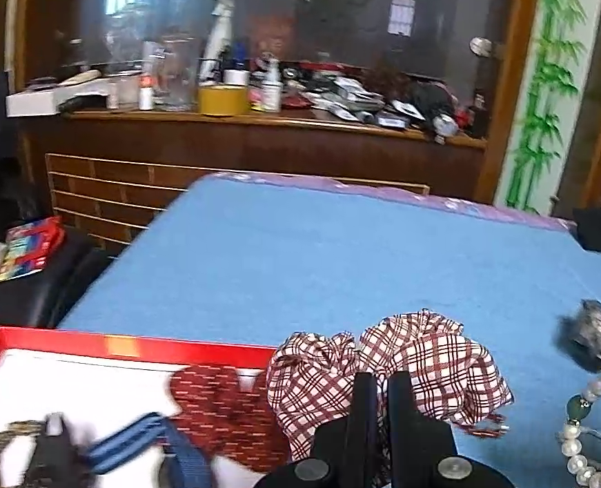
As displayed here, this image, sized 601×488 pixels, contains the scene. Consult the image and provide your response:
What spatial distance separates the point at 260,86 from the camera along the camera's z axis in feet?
2.918

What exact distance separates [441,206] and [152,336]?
49.6cm

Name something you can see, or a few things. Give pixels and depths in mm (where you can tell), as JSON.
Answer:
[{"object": "blue striped band", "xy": [132, 446]}, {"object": "red box", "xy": [125, 347], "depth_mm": 301}, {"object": "red-and-white plaid scrunchie", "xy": [432, 359], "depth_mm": 130}, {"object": "dark red dotted scrunchie", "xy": [212, 415], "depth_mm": 238}]

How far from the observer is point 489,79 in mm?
795

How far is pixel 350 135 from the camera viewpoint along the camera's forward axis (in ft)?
2.632

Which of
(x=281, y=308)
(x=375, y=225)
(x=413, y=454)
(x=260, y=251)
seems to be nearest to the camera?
(x=413, y=454)

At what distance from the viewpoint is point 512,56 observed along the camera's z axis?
27.65 inches

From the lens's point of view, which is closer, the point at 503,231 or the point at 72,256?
the point at 503,231

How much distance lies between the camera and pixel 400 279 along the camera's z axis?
1.520ft

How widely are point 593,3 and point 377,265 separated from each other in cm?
85.8

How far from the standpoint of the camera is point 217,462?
0.238m

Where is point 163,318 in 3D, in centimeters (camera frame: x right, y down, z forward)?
(-13.0, 6.7, 38.0)

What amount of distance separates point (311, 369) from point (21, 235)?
1067 mm

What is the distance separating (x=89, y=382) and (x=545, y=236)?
2.154 ft

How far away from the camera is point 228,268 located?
18.14 inches

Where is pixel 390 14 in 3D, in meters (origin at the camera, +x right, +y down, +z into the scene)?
(0.177, -0.518, 0.839)

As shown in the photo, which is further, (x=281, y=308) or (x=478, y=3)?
(x=478, y=3)

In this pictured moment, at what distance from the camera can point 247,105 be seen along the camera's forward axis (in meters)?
0.832
